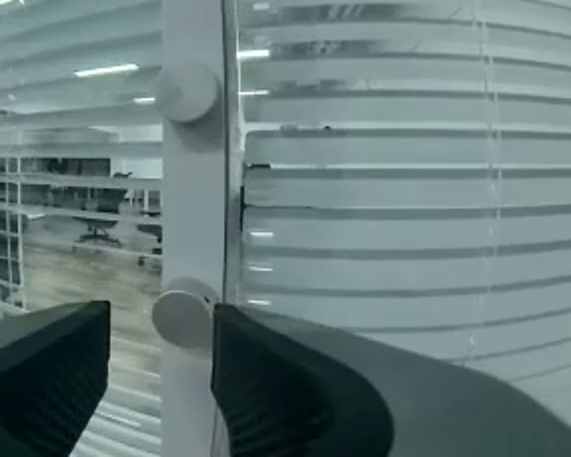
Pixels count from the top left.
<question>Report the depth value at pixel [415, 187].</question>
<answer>17.5 cm</answer>
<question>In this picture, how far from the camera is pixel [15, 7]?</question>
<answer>12.9 cm</answer>
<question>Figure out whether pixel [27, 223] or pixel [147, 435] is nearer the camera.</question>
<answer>pixel [27, 223]</answer>
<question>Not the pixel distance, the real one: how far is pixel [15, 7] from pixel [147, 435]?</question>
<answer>37.3 cm</answer>
